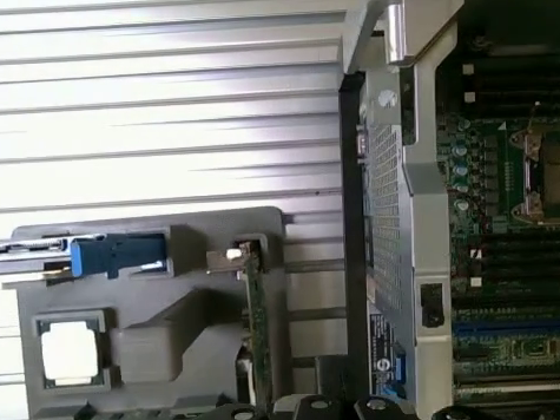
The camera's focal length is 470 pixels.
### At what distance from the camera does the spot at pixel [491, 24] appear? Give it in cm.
about 30.9 cm

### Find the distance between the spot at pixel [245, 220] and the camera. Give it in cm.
about 36.8 cm

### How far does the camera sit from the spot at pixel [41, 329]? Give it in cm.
about 35.6 cm

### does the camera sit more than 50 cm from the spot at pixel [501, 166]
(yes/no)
no

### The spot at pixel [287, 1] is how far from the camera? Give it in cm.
about 37.4 cm

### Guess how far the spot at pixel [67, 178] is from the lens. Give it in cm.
about 37.9 cm

